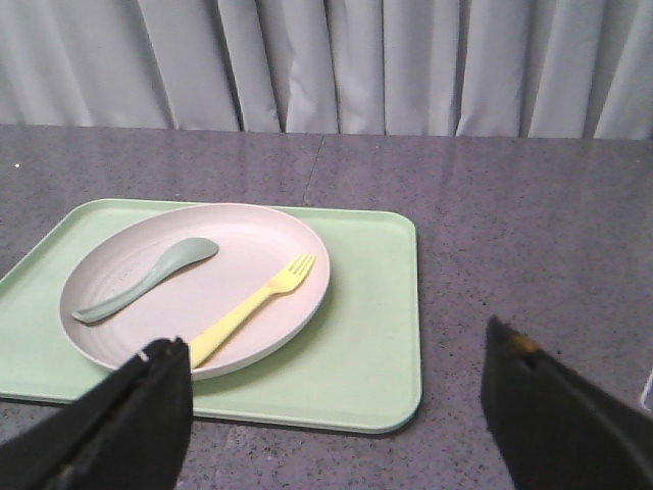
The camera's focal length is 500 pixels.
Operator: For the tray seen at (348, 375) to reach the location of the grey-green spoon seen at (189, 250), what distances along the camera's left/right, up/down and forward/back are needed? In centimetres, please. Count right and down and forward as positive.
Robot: [-14.4, -8.8, 10.4]
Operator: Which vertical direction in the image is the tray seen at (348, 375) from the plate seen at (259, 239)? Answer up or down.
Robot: down
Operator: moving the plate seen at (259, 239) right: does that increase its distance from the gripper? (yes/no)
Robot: No
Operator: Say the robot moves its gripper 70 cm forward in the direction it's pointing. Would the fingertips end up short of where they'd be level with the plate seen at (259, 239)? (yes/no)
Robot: No
